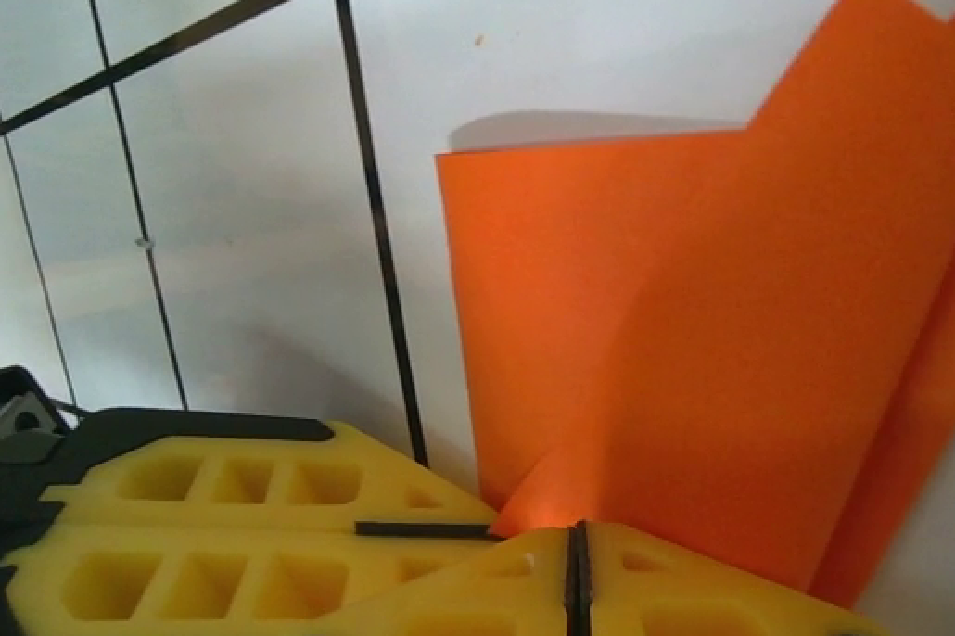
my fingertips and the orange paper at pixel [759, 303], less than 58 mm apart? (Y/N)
Y
